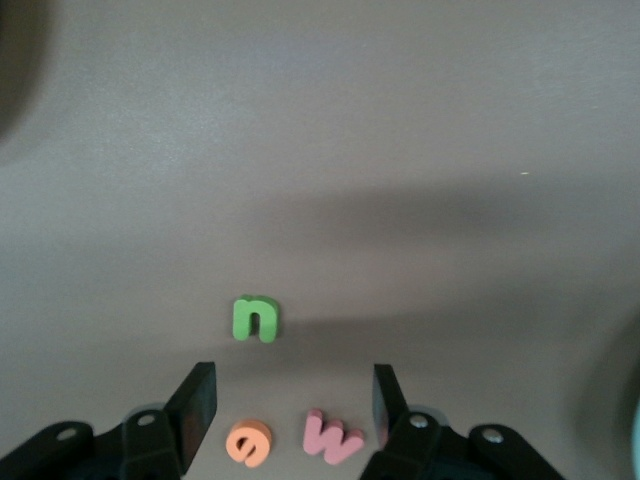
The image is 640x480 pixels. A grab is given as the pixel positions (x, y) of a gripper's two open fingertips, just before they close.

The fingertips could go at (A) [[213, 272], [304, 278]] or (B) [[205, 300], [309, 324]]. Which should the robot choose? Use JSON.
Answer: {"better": "B", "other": "misses"}

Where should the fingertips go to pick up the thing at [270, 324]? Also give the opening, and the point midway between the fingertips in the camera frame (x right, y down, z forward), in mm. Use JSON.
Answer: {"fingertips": [[216, 313], [296, 320]], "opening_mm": 45, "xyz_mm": [-37, 42, 215]}

